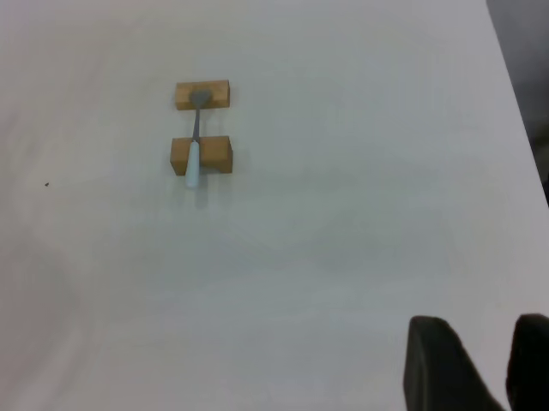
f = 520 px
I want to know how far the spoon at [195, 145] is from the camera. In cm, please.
53 cm.
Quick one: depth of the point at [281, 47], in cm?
64 cm.
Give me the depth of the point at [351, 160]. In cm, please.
56 cm.
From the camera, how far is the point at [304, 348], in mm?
466 mm.
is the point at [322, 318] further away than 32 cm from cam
Yep.
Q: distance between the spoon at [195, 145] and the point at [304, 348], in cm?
23 cm.
